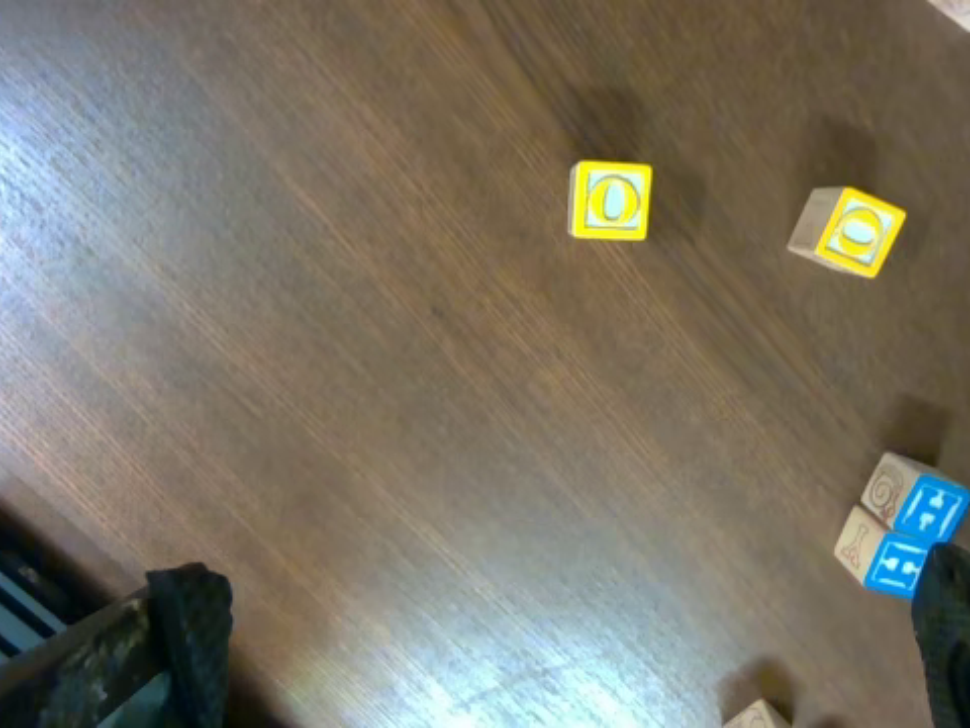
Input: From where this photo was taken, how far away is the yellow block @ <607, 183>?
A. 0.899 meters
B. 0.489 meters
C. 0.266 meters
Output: C. 0.266 meters
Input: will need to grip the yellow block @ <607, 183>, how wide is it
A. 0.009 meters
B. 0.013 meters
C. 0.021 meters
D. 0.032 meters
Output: D. 0.032 meters
